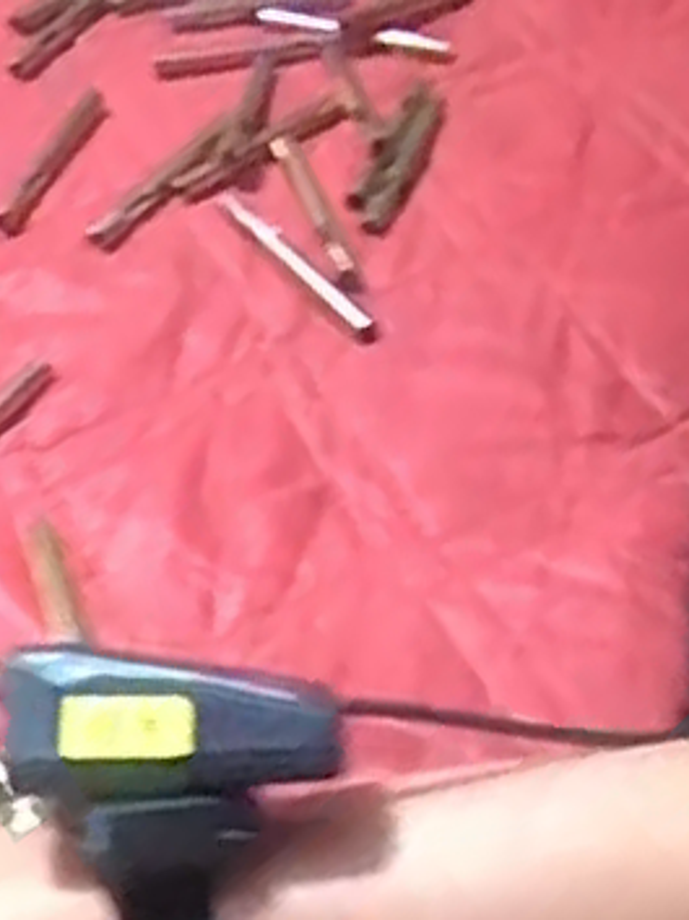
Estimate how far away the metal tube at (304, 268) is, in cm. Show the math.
Edges: (222, 195), (375, 337)
Physical span: about 8.0 cm
Span in the image = sqrt((375 - 222)^2 + (337 - 195)^2) = 209 px
Focal length: about 1570 px
Distance = focal length * physical span / span in the image = 1570 * 8.0 / 209 = 60.1 cm
